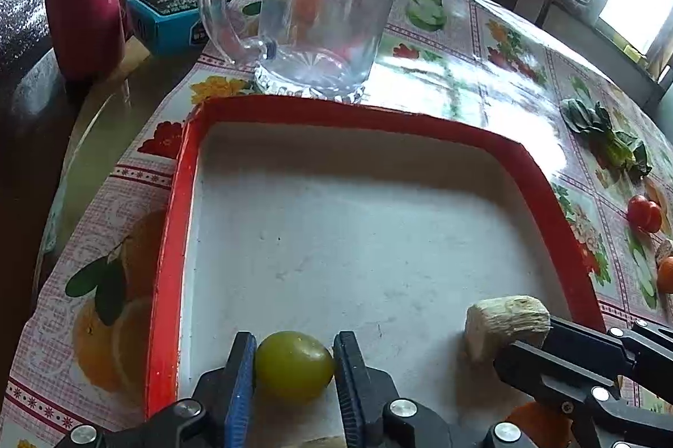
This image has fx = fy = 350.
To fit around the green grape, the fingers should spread 2.7 centimeters.
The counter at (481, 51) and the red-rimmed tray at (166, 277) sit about 37.6 centimeters from each other.
